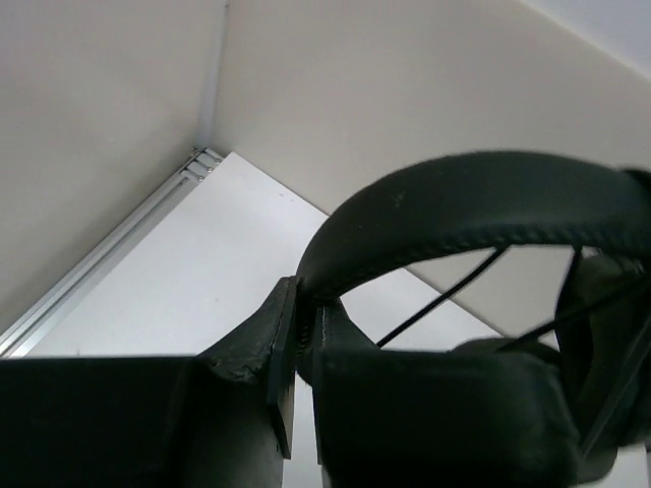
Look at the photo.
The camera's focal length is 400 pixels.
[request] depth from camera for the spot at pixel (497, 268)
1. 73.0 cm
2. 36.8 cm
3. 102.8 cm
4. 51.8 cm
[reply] 1.
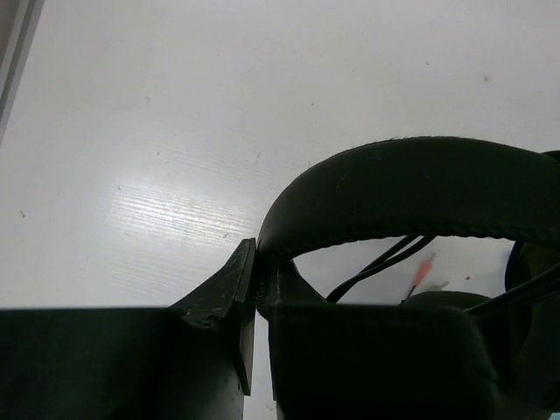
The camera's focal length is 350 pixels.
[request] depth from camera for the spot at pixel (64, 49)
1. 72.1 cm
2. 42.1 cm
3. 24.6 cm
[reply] 2.
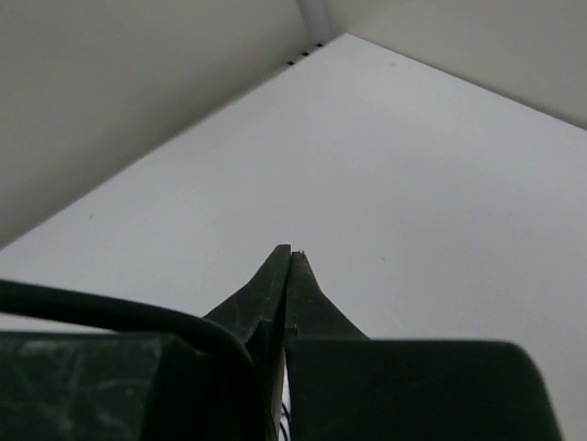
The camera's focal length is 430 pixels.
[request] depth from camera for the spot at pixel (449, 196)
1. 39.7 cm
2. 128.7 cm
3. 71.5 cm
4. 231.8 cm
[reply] 1.
